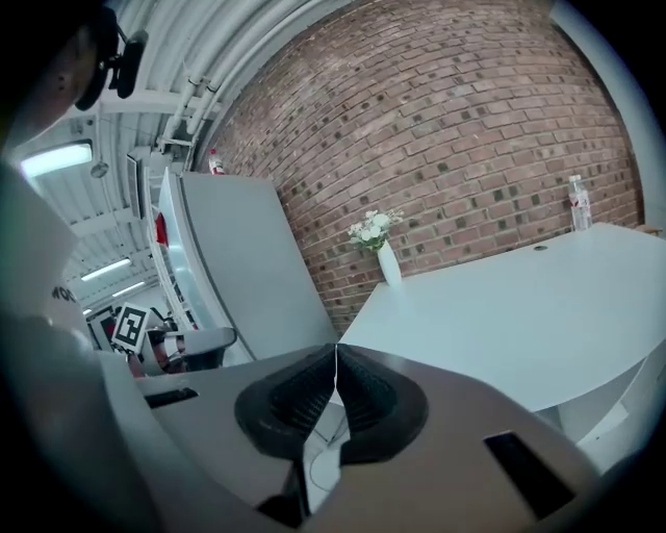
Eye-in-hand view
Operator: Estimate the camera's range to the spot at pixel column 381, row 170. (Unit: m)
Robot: Approximately 0.604 meters
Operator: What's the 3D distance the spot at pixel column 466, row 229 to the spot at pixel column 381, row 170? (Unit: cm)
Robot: Approximately 43.8 centimeters
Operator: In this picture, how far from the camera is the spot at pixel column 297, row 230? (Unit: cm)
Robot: Approximately 91.3 centimeters
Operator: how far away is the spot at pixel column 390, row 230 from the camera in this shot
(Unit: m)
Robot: Approximately 0.676 meters
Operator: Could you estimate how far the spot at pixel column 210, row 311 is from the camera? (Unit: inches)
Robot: Approximately 16.4 inches
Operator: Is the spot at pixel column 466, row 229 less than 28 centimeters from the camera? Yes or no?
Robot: No
